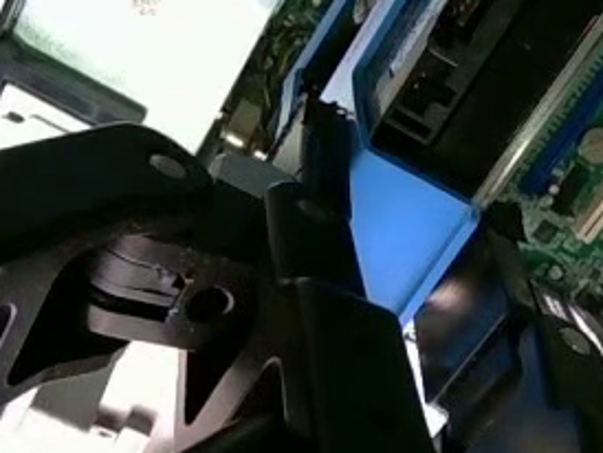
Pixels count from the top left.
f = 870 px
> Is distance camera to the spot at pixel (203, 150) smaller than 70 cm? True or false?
True
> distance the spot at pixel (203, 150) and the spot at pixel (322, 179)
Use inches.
8.3 in
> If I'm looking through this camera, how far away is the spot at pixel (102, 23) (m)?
0.305 m
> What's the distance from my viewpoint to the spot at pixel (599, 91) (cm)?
45.0 cm
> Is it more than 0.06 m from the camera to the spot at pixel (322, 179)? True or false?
True
